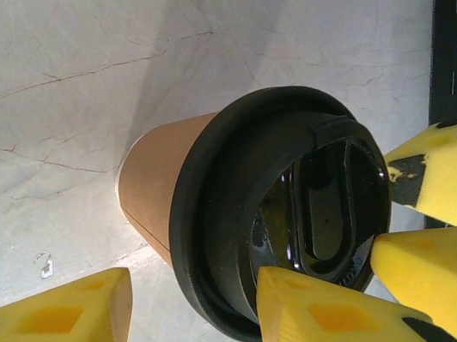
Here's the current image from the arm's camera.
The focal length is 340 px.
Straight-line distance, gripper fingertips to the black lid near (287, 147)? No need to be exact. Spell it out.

Two inches

